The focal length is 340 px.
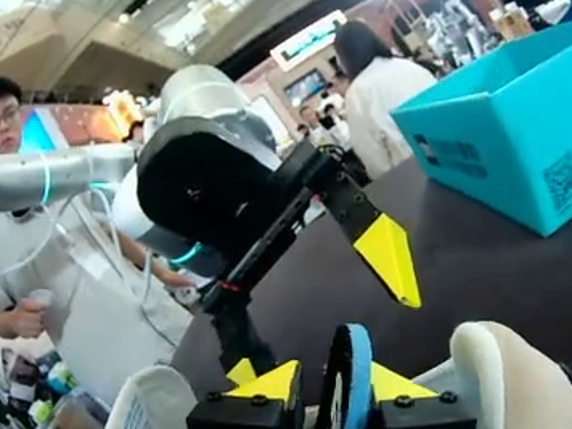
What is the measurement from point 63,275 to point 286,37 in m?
6.83

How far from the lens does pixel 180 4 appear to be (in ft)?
17.32

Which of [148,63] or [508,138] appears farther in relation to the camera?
[148,63]

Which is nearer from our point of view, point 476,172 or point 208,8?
point 476,172

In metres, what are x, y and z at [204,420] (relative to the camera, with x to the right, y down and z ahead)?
(-0.022, 0.050, 0.072)

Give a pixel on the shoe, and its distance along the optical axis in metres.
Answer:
(521, 405), 0.066 metres

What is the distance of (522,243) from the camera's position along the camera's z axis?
259mm

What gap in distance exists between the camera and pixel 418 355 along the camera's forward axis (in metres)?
0.24

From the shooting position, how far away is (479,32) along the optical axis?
3.16 metres

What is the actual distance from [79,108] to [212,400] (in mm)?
5363

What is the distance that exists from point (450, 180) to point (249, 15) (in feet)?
22.54

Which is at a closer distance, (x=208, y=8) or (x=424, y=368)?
(x=424, y=368)

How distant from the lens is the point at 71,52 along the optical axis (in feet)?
14.14

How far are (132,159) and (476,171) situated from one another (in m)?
0.64

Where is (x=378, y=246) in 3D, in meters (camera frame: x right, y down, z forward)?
(0.040, 0.014, 0.144)

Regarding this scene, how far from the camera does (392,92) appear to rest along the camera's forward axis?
103.3 centimetres

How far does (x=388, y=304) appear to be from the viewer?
0.34 meters

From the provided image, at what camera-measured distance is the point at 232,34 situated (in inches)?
243.93
